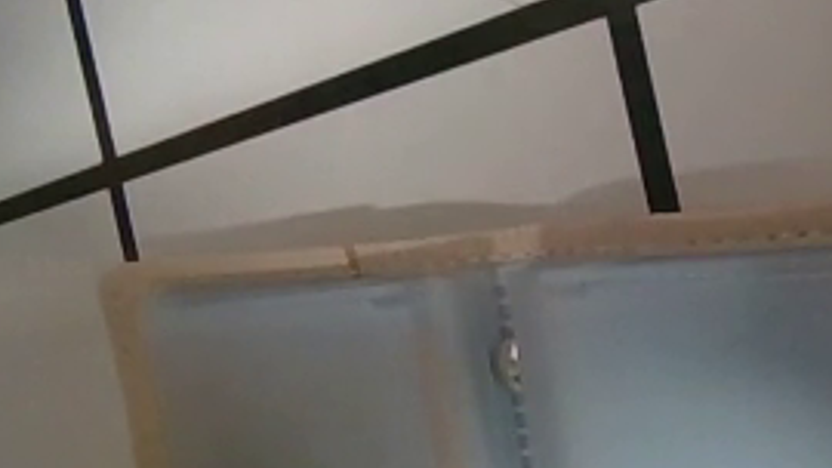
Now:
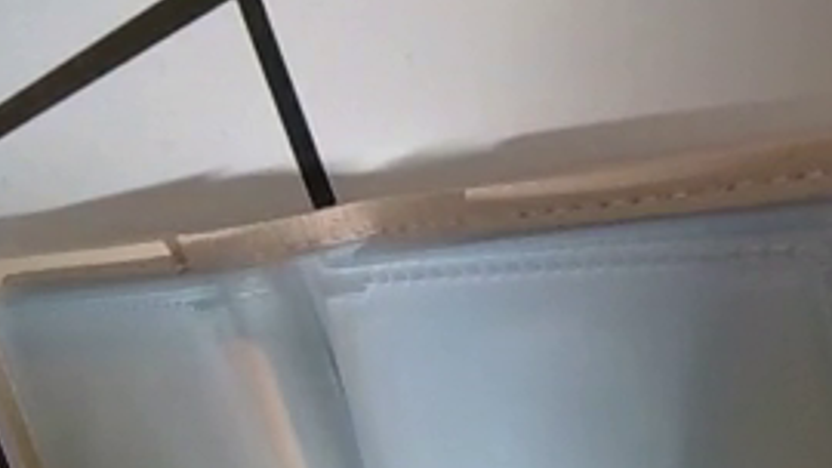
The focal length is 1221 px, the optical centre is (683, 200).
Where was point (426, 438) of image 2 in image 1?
out of view
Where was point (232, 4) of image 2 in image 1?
[600, 23]
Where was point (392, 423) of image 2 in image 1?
[745, 456]
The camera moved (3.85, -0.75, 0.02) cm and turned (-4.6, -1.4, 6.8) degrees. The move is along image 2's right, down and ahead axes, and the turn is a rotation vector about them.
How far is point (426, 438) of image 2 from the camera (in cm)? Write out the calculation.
Same point in image 1: out of view, so can't triangulate
Depth by eye ~ 11.4 cm
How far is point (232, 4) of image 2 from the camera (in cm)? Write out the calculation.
Same point in image 1: (600, 23)
Lens distortion: small
Corrected for the turn = (600, 23) rotated by (4.6, 1.4, -6.8) degrees = (602, -68)
Disparity in x = 602 - 232 = 370 px
Pixels from centre = 602 - 683 = -81 px
Depth = (focal length * move right - pixels from centre * move ahead) / disparity = (1221 * 3.85 - (-81) * 0.02) / 370 = (4700.85 - (-1.62)) / 370 = 4702.47 / 370 = 12.7 cm
